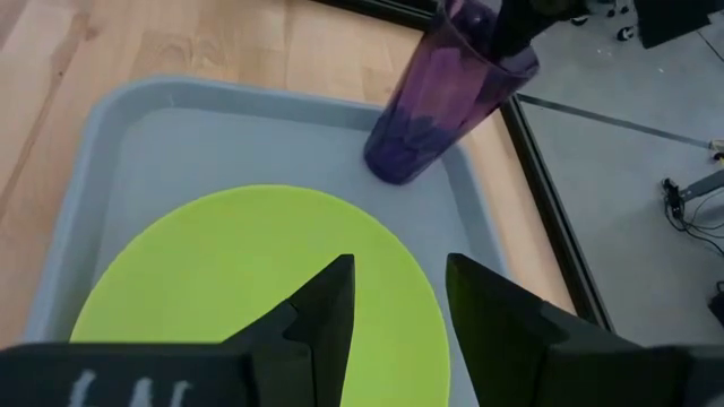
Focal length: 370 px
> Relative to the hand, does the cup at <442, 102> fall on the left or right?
right
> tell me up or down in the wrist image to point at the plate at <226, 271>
down
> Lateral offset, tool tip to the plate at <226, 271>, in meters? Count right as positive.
-0.111
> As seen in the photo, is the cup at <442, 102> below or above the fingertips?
above
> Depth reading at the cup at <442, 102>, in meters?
0.275
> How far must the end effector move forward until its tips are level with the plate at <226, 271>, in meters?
0.137
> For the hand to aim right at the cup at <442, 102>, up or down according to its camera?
up
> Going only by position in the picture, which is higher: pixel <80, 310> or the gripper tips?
the gripper tips
